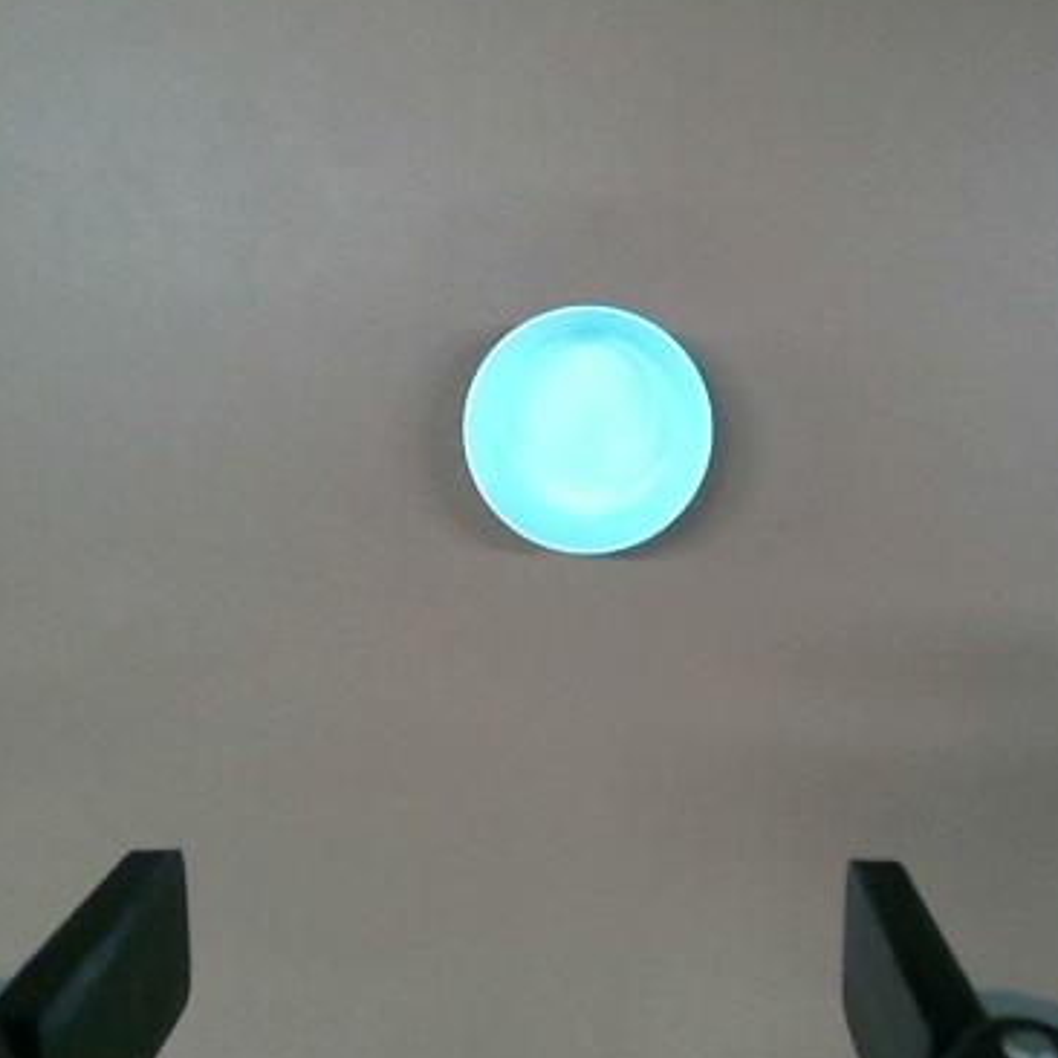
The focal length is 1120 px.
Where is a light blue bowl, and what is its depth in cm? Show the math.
Pixel: (588, 417)
Edge pixels: (463, 430), (712, 430)
Size in pixels = 712 - 463 = 249 px
Actual size ~ 12.3 cm
Distance = focal length * actual size / size in pixels = 1120 * 12.3 / 249 = 55.3 cm
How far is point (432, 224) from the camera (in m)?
0.574
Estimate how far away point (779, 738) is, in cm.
59.5
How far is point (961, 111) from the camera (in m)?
0.564
